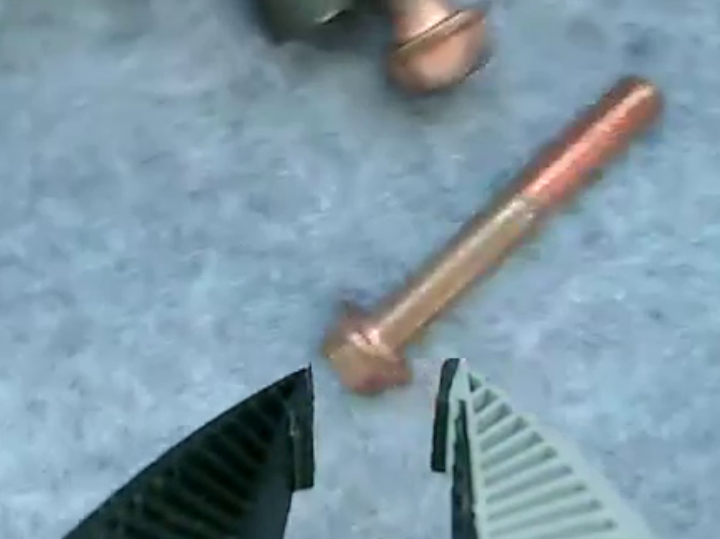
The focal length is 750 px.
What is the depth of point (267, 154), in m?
0.138
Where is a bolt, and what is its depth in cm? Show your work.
Location: (488, 235)
Endpoints: (341, 381), (631, 77)
Span in pixels = sqrt((631 - 341)^2 + (381 - 77)^2) = 420 px
Actual span ≈ 7.7 cm
Distance = focal length * actual span / span in pixels = 750 * 7.7 / 420 = 13.8 cm
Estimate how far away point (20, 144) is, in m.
0.138
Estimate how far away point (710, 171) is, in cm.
13.7
